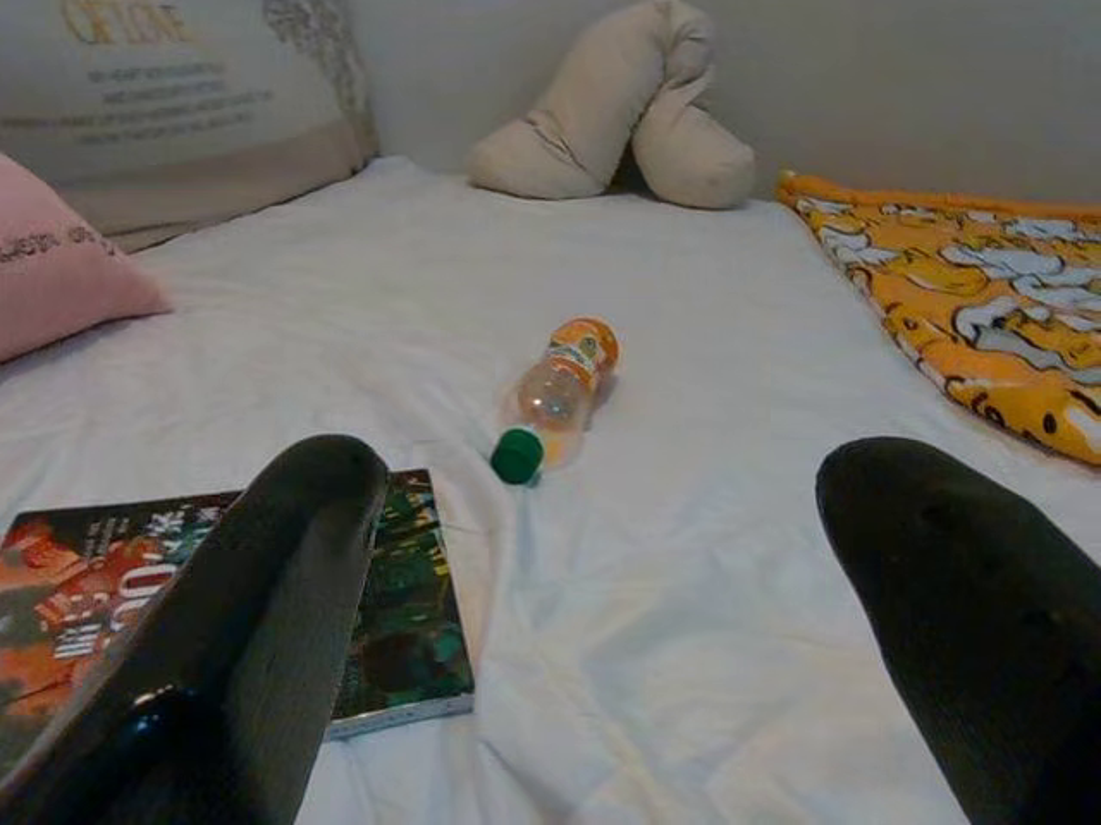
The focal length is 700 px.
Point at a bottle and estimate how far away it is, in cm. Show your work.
Location: (547, 408)
Endpoints: (516, 385), (589, 416)
Size in pixels = sqrt((589 - 516)**2 + (416 - 385)**2) = 79 px
Real size ~ 5.8 cm
Depth = focal length * real size / size in pixels = 700 * 5.8 / 79 = 51.4 cm
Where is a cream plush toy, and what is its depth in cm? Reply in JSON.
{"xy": [632, 81], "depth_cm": 112.2}
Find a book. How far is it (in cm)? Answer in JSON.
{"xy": [81, 568], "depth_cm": 33.3}
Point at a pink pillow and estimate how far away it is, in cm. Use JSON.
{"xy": [66, 279], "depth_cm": 54.2}
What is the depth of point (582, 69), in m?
1.145
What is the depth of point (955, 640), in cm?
7.4
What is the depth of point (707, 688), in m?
0.305
